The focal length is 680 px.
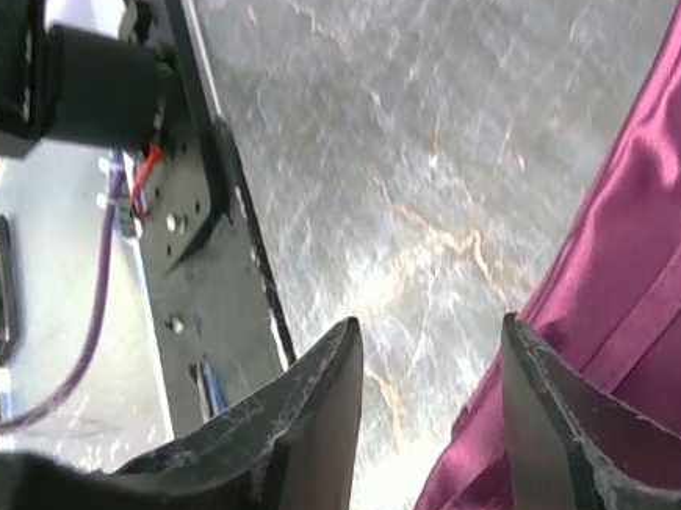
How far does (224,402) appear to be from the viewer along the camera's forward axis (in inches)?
13.30

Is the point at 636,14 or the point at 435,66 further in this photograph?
the point at 435,66

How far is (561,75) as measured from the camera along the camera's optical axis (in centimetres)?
18.6

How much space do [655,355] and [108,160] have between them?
0.427m

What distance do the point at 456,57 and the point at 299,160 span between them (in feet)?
0.322

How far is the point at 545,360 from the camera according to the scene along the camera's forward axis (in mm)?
111

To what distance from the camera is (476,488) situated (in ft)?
0.521

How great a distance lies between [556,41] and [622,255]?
7.7 centimetres

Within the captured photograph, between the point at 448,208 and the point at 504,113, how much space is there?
0.120ft

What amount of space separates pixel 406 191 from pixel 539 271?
0.220ft

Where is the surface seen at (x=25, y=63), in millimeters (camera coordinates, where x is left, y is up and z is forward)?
(148, 92, 348)

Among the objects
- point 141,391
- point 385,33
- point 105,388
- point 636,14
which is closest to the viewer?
point 636,14

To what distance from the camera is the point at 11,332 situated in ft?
2.252

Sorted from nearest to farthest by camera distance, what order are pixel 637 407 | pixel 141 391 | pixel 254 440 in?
pixel 254 440 → pixel 637 407 → pixel 141 391

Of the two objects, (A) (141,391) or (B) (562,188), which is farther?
(A) (141,391)

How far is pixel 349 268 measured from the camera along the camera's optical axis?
0.867ft

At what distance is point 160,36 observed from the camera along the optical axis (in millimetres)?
415

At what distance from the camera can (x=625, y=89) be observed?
0.169m

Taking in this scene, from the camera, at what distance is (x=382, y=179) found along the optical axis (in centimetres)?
25.2

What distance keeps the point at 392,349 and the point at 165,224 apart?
0.195 m

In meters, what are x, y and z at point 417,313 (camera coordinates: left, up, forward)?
(-0.027, -0.020, 0.231)

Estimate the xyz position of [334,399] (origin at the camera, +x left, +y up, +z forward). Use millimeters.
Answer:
(1, -22, 104)

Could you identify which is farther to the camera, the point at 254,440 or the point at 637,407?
the point at 637,407
